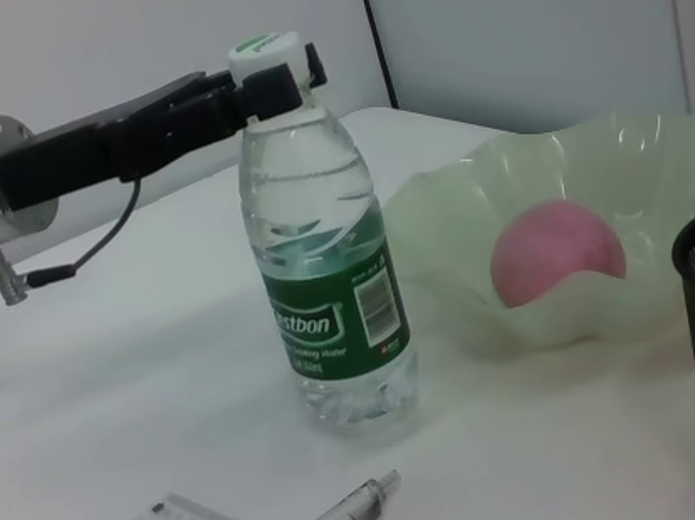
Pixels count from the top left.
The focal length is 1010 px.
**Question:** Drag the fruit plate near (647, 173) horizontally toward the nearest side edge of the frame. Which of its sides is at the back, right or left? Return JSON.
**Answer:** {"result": "left"}

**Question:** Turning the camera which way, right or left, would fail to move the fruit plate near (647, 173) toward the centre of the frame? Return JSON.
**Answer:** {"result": "left"}

